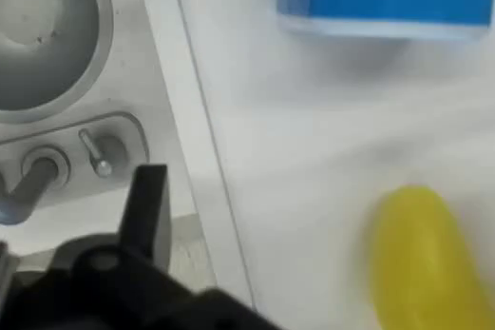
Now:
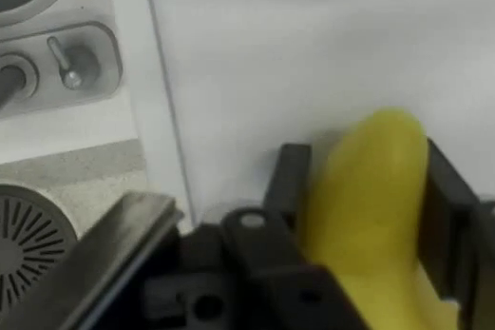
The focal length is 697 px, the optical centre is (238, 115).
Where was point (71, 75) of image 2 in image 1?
[103, 164]
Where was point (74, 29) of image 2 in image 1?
[103, 120]
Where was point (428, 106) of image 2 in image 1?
[453, 190]
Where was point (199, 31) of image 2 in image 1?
[248, 137]
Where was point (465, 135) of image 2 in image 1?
[488, 213]
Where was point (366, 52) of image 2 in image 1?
[394, 146]
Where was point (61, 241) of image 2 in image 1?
hidden
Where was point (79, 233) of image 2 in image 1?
hidden
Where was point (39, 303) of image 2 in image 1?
on the gripper
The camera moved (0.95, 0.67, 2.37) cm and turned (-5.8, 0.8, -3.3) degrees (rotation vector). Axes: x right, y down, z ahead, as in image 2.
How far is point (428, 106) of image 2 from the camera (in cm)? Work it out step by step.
Match in image 1: (453, 190)
Lens distortion: small
With the camera's turn undone = (453, 190) rotated by (5.8, -0.8, 3.3) degrees = (438, 131)
Disparity in y = 131 - 106 = 25 px
Pixels from centre = 131 - 115 = 16 px
Depth = (focal length * move down - pixels from centre * move ahead) / disparity = (697 * 0.67 - 16 * 2.37) / 25 = (466.99 - 37.92) / 25 = 429.07 / 25 = 17.2 cm
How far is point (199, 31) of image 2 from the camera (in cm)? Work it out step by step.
Match in image 1: (248, 137)
Lens distortion: small
With the camera's turn undone = (248, 137) rotated by (5.8, -0.8, 3.3) degrees = (239, 67)
Disparity in x = 239 - 199 = 40 px
Pixels from centre = 239 - 238 = 1 px
Depth = (focal length * move right - pixels from centre * move ahead) / disparity = (697 * 0.95 - 1 * 2.37) / 40 = (662.15 - 2.37) / 40 = 659.78 / 40 = 16.5 cm
